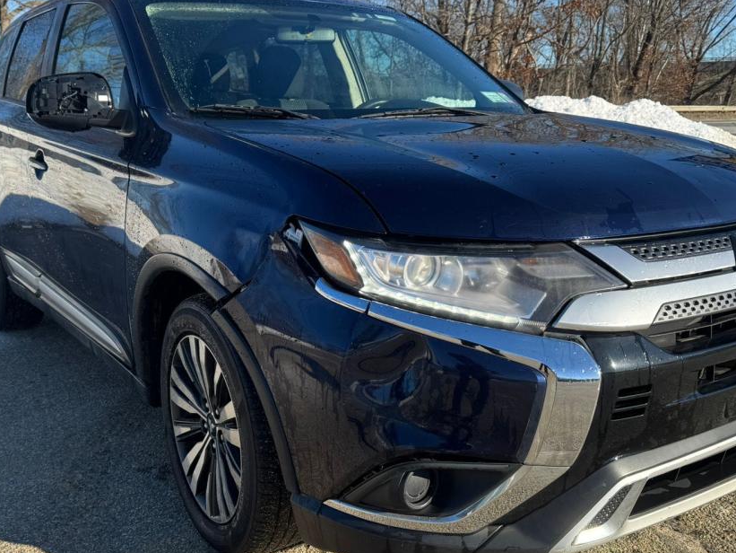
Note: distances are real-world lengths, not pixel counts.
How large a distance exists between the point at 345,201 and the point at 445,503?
77 cm

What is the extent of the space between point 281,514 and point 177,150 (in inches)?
46.2

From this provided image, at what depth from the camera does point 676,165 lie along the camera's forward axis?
237cm

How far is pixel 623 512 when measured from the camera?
2.00 metres

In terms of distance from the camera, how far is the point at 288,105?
302 cm

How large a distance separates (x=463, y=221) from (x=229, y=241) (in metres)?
0.67

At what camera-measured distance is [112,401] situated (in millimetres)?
3847

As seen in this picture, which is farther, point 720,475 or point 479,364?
point 720,475

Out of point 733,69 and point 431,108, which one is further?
point 733,69

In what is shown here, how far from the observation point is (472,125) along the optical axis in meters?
2.91

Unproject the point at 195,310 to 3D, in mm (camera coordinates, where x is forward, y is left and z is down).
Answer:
(2354, 509, 99)

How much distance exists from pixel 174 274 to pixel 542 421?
1314 millimetres

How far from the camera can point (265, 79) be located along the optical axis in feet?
10.2

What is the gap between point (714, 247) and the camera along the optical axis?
2103mm

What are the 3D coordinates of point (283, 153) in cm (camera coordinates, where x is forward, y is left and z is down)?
(222, 23, -34)

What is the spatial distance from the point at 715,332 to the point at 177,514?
74.6 inches

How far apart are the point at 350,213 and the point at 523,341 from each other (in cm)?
51

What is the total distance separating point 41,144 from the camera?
144 inches

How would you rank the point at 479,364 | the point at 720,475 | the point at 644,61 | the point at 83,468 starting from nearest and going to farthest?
the point at 479,364 → the point at 720,475 → the point at 83,468 → the point at 644,61

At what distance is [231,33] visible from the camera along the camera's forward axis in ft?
10.5

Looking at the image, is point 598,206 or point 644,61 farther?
point 644,61

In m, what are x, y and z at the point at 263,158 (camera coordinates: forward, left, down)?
(2.23, 0.29, -0.33)

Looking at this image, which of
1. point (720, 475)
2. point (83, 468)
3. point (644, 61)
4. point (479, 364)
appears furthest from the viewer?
point (644, 61)
